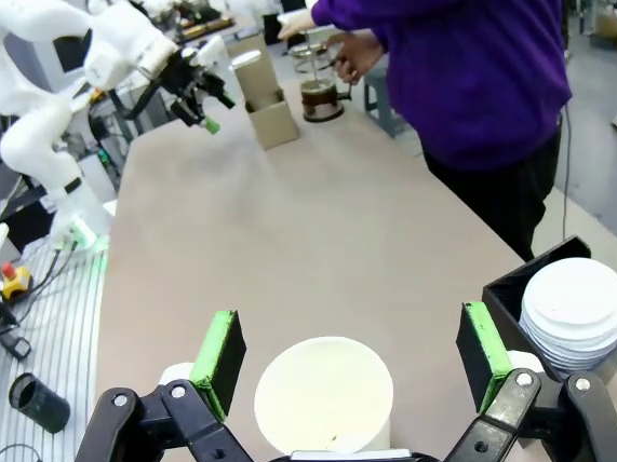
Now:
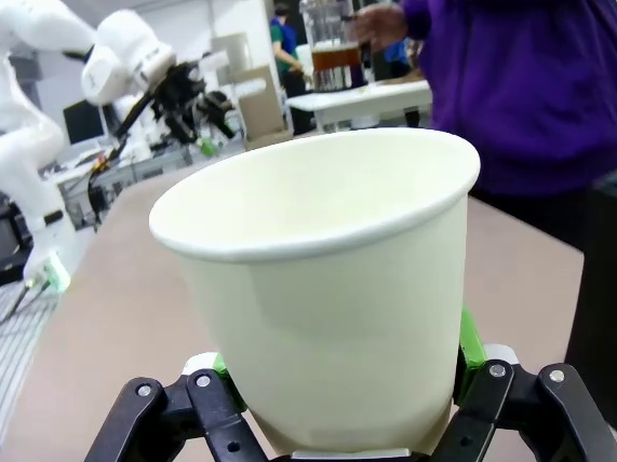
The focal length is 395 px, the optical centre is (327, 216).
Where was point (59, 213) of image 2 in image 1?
[78, 180]
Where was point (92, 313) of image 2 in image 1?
[136, 293]
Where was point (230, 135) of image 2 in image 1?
[230, 105]
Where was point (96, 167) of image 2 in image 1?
[95, 98]
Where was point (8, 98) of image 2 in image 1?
[12, 88]
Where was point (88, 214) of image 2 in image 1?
[90, 143]
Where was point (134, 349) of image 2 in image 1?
[180, 327]
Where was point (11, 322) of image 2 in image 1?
[48, 283]
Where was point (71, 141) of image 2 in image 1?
[65, 70]
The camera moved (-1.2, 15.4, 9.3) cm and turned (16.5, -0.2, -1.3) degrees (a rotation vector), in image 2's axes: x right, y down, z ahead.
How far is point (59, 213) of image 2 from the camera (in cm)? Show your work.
Same point in image 1: (78, 180)
Lens distortion: too large to triangulate
Depth ≈ 78.6 cm
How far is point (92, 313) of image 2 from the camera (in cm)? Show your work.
Same point in image 1: (136, 293)
Lens distortion: too large to triangulate
Depth ≈ 42.9 cm
